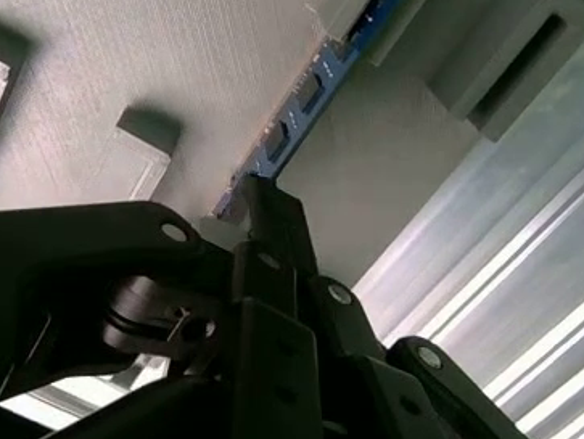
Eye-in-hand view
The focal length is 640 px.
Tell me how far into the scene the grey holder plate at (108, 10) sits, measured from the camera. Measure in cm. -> 16.4 centimeters
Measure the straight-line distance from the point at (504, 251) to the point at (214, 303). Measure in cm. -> 12.7 centimeters
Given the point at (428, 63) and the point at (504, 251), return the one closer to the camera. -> the point at (428, 63)
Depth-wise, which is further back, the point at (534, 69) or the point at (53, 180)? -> the point at (53, 180)
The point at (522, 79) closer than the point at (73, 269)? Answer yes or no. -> no
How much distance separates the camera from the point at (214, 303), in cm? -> 11.5 centimeters
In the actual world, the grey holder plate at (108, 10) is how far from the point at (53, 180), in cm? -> 5.3 centimeters
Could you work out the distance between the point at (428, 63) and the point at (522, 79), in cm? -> 2.8 centimeters
